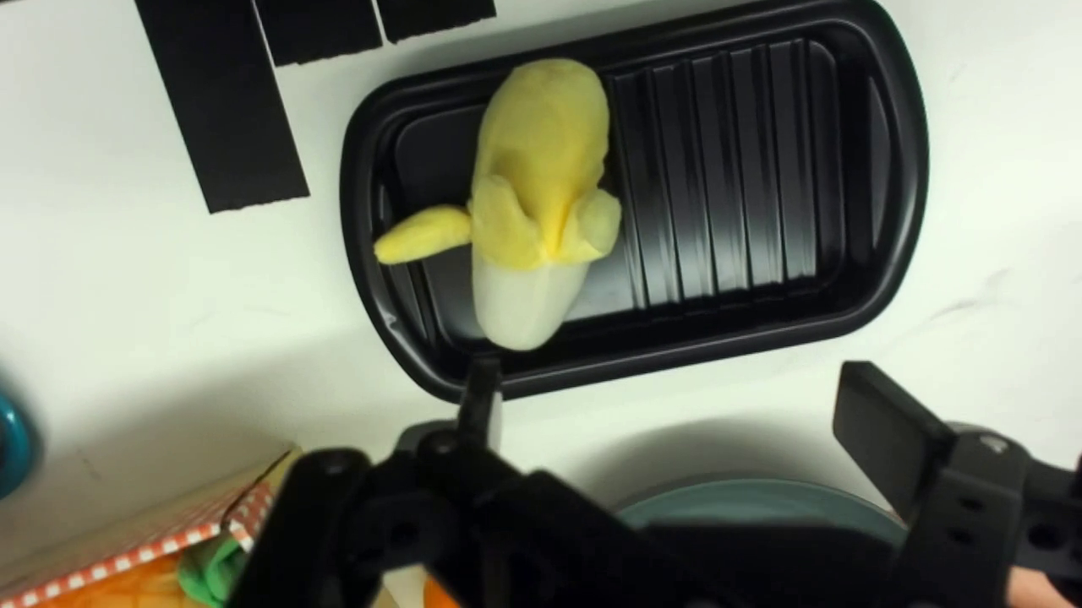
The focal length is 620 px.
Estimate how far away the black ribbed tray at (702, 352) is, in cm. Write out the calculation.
Actual size ≈ 15.1 cm
Edges: (606, 34), (672, 367)
Size in the image = √((672 − 606)² + (367 − 34)²) = 339 px
Depth = focal length × actual size ÷ size in the image = 620 × 15.1 ÷ 339 = 27.6 cm
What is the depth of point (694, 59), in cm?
27.5
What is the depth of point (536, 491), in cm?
9.5
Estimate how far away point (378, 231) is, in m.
0.276
